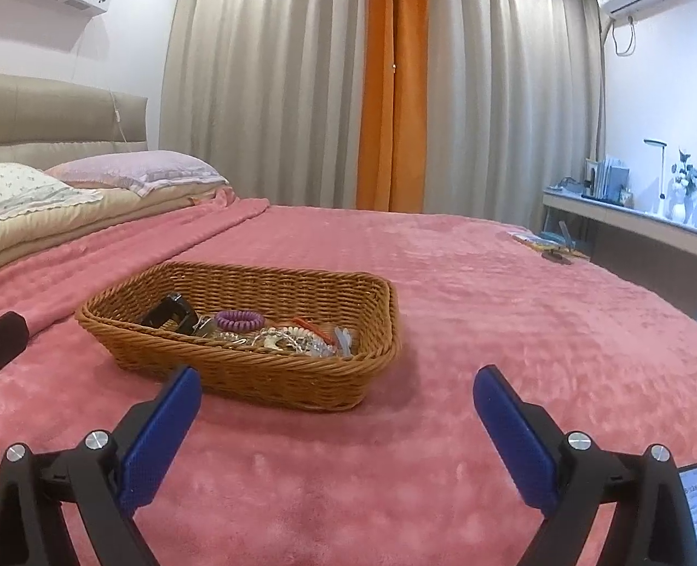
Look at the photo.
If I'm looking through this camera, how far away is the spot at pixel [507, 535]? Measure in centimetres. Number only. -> 13.3
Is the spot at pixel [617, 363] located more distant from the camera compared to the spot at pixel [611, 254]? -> No
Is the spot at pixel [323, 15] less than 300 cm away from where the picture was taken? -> Yes
